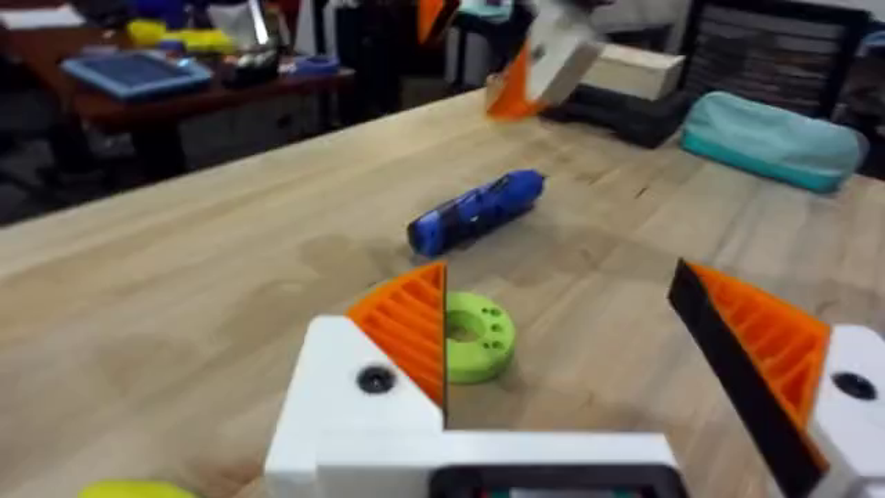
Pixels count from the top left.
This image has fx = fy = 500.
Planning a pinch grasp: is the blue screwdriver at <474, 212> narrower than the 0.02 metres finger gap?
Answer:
No.
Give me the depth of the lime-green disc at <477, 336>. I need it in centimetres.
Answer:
Estimated at 41.1 centimetres.
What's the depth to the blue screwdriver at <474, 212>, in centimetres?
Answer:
Estimated at 52.7 centimetres.
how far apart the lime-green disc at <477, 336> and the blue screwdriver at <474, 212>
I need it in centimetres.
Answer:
Straight line: 16.1 centimetres.
